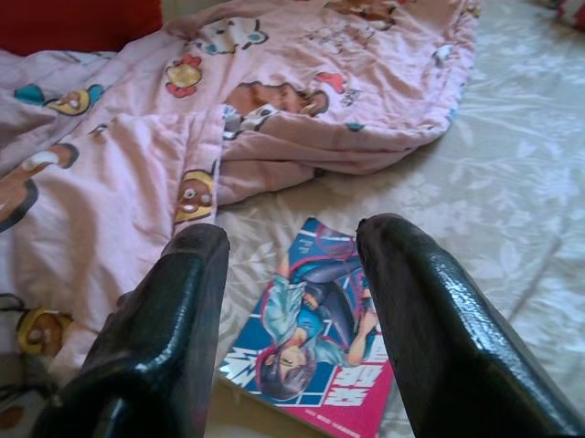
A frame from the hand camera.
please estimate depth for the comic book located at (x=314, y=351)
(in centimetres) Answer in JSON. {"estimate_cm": 34.6}
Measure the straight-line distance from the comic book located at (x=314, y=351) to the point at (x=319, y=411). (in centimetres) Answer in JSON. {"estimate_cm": 5.2}
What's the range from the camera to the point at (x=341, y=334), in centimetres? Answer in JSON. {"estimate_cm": 35.8}
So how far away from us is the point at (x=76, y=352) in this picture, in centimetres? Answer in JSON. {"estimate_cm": 34.4}
